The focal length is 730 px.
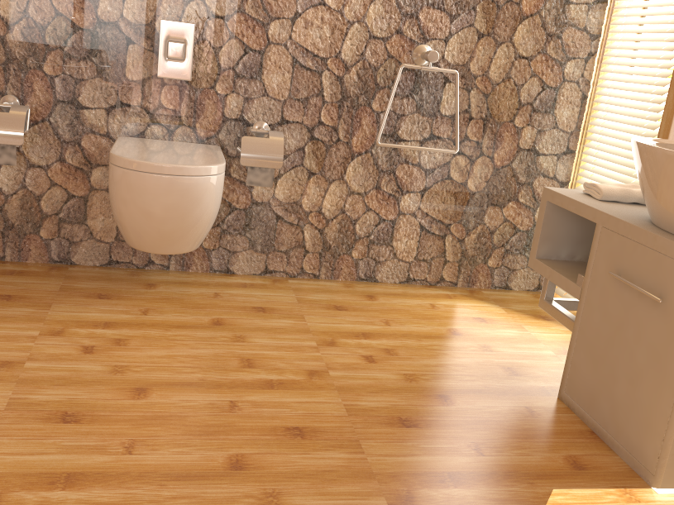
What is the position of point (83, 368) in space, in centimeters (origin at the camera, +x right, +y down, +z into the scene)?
(-68, 31, 197)

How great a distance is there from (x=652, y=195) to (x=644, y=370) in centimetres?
43

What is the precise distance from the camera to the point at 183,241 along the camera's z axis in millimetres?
2420

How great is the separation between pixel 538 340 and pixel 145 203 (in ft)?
4.73

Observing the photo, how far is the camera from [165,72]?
2.60 metres

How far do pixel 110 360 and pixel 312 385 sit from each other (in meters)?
0.56

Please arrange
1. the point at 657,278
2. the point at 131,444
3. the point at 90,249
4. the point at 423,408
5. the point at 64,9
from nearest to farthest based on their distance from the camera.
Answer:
the point at 131,444 → the point at 657,278 → the point at 423,408 → the point at 64,9 → the point at 90,249

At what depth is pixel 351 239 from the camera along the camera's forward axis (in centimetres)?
294

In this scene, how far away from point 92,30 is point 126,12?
0.43ft

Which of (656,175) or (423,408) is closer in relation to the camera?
(656,175)

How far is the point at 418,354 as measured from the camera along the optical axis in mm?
2363

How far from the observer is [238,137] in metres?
2.73

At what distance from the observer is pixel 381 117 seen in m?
2.82

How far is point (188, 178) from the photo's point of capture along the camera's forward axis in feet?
7.35

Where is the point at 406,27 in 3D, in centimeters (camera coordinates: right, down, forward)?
(26, -84, 274)

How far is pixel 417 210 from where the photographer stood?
2962 millimetres

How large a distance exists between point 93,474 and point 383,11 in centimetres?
193

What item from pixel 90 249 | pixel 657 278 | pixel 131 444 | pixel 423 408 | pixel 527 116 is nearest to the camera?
pixel 131 444

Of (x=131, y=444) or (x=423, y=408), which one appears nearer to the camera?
(x=131, y=444)

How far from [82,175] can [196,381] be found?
107 centimetres

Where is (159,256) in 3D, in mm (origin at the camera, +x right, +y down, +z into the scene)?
(-681, 16, 2797)

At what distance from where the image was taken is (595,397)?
6.55ft

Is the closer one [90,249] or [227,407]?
[227,407]
